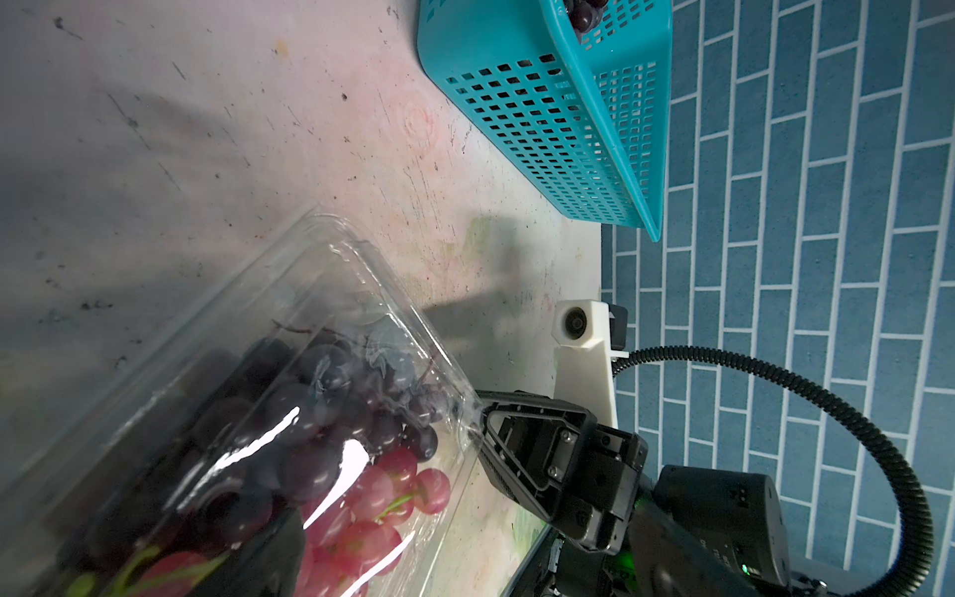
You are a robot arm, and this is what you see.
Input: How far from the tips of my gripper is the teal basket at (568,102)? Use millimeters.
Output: 216
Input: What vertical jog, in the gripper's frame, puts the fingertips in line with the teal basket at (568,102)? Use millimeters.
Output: 107 up
